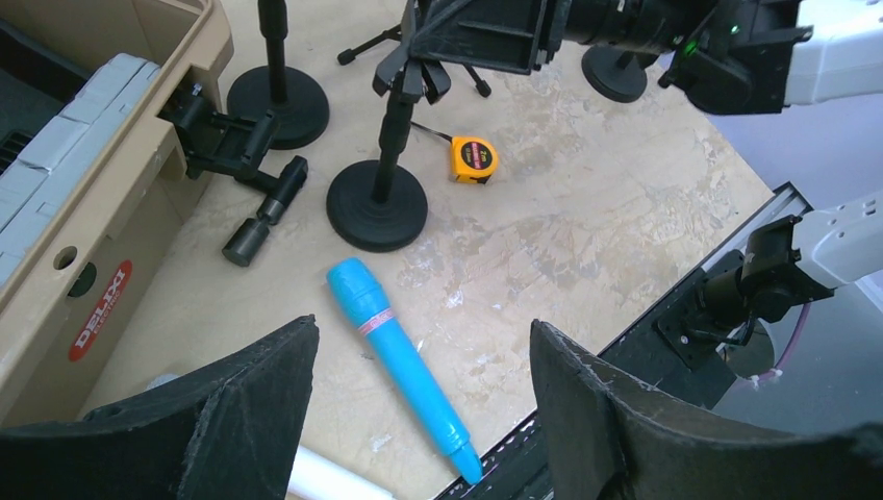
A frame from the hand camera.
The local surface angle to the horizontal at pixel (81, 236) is 2°.
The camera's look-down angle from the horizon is 62°.
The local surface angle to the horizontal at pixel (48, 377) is 85°.
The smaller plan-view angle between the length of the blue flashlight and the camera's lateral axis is 56°.
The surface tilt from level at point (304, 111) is 6°.
